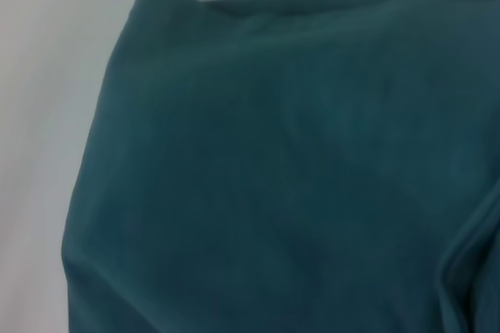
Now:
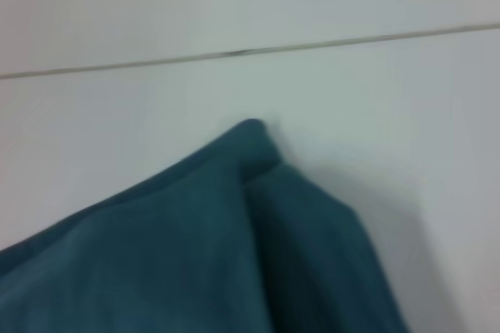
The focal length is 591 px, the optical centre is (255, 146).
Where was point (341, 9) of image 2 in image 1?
out of view
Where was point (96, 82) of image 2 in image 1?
out of view
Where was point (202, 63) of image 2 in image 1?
out of view
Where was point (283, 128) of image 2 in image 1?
out of view
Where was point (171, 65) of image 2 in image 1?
out of view
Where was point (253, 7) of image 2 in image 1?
out of view
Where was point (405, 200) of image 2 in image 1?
out of view
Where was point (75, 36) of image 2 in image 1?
out of view
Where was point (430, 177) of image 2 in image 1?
out of view
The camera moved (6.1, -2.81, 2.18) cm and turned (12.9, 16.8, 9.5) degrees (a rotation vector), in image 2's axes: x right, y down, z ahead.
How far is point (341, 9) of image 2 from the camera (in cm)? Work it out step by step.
Match in image 1: out of view, so can't triangulate
Estimated depth ≈ 32.2 cm
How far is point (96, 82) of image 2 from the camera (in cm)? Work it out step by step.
Match in image 1: out of view, so can't triangulate
Estimated depth ≈ 34.0 cm
